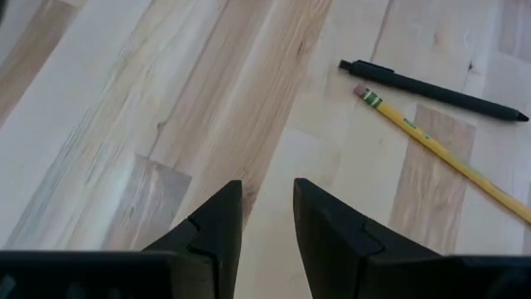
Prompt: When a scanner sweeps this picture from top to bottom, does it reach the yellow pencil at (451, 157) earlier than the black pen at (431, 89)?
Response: no

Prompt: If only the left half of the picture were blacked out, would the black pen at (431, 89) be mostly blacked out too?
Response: no

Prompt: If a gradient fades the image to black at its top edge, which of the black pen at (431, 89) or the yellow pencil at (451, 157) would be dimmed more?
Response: the black pen

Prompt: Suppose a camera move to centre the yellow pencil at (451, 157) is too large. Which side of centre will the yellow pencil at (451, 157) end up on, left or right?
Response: left

